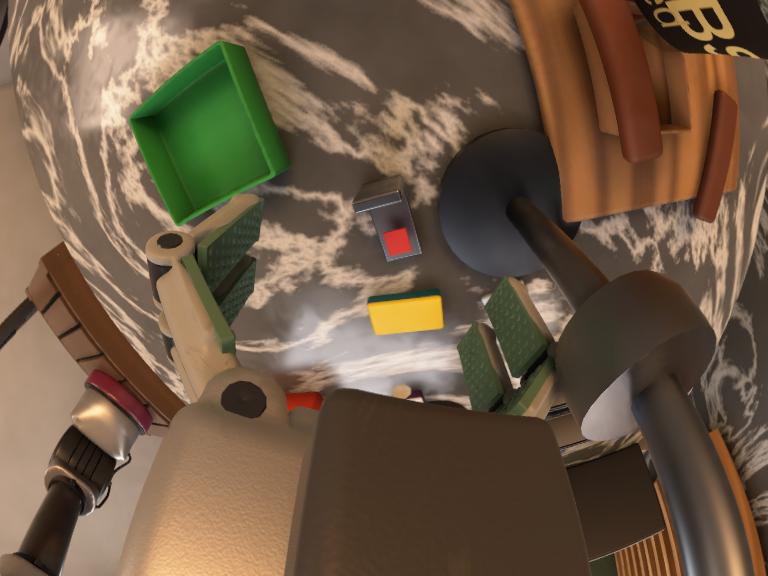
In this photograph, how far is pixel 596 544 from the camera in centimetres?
29.5

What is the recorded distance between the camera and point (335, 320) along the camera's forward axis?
10.37 inches

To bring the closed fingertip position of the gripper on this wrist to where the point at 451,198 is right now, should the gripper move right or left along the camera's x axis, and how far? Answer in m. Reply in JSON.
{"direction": "right", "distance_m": 0.048}

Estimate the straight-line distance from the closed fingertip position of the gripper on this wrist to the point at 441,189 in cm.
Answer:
8.7

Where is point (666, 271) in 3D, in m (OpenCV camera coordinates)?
(0.285, -0.017, 0.203)

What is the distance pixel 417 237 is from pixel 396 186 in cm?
5.4

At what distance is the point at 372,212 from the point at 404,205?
0.073 ft

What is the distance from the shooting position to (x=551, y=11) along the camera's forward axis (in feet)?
0.334

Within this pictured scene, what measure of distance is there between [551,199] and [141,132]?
303 mm

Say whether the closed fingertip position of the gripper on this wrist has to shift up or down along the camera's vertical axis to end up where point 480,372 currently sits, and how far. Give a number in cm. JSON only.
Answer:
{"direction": "down", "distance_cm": 4.1}

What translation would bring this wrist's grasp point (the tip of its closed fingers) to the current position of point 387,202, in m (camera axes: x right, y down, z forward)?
(0.007, -0.044, 0.019)

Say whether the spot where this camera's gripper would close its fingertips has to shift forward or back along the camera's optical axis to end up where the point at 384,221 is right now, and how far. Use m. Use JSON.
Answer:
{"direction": "forward", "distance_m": 0.063}

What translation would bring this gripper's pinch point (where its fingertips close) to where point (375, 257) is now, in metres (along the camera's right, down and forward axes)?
(-0.002, -0.021, 0.089)

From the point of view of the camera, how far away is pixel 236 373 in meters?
0.049

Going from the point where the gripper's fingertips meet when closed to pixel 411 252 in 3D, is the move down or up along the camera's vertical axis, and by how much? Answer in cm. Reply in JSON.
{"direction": "up", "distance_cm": 2.3}

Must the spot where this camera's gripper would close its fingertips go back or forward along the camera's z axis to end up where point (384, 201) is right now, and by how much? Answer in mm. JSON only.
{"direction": "forward", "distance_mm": 19}

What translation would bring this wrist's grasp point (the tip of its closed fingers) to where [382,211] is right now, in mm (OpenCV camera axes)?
(4, -49, 59)

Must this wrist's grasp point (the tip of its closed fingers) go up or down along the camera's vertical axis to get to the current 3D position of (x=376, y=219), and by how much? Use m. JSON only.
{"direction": "up", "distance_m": 0.045}

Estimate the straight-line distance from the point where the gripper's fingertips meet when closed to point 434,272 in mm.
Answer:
103

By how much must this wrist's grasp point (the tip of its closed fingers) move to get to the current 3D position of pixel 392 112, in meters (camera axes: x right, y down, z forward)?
(0.010, -0.108, 0.029)
